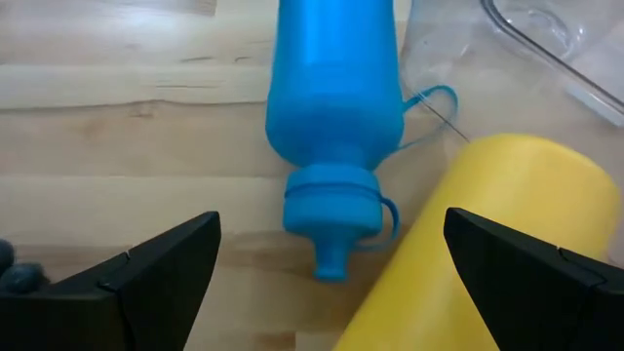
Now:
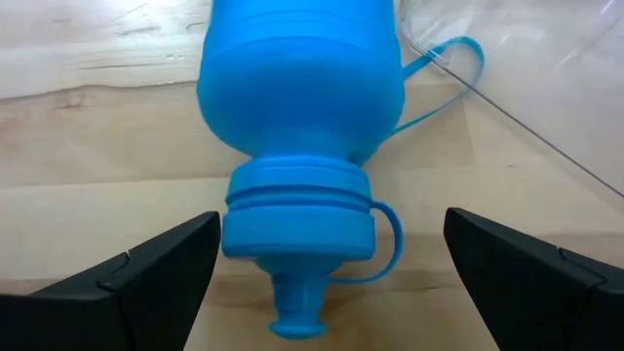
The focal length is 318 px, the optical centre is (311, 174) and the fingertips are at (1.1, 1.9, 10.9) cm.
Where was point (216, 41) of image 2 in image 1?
[280, 87]
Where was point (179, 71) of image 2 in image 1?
[230, 94]
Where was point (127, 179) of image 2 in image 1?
[192, 176]
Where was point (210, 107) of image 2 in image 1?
[274, 131]
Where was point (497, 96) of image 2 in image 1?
[466, 130]
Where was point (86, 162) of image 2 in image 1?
[156, 160]
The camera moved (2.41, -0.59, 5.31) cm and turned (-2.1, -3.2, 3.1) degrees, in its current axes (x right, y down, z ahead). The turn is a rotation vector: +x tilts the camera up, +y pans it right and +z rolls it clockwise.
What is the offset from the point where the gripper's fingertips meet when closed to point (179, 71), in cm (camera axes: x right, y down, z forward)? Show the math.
Same point in image 1: (230, 94)
Lens distortion: small
Without the rotation = (230, 94) rotated by (2.1, 3.2, -3.1) degrees = (243, 87)
Parallax in x = 243 - 179 = 64 px
Pixels from centre = 243 - 311 = -68 px
Depth = (focal length * move right - pixels from centre * move ahead) / parallax = (318 * 2.41 - (-68) * 5.31) / 64 = (766.38 - (-361.08)) / 64 = 1127.46 / 64 = 17.6 cm
Right of the camera = (x - centre x) * depth / focal length = (179 - 311) * 17.6 / 318 = -7.3 cm
Down from the camera = (y - centre y) * depth / focal length = (71 - 174) * 17.6 / 318 = -5.7 cm
Offset = (right, down, depth) - fingertips = (-7.3, -5.7, 17.6) - (1.1, 1.9, 10.9) = (-8.4, -7.6, 6.7) cm
Is that point where the fingertips would close? no
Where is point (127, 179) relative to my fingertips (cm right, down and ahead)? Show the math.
Same point in image 1: (192, 176)
Lens distortion: small
Without the rotation = (192, 176) rotated by (2.1, 3.2, -3.1) degrees = (212, 170)
Parallax in x = 212 - 127 = 85 px
Pixels from centre = 212 - 311 = -99 px
Depth = (focal length * move right - pixels from centre * move ahead) / parallax = (318 * 2.41 - (-99) * 5.31) / 85 = (766.38 - (-525.69)) / 85 = 1292.07 / 85 = 15.2 cm
Right of the camera = (x - centre x) * depth / focal length = (127 - 311) * 15.2 / 318 = -8.8 cm
Down from the camera = (y - centre y) * depth / focal length = (179 - 174) * 15.2 / 318 = 0.2 cm
Offset = (right, down, depth) - fingertips = (-8.8, 0.2, 15.2) - (1.1, 1.9, 10.9) = (-9.9, -1.7, 4.3) cm
Is that point where the fingertips would close? no
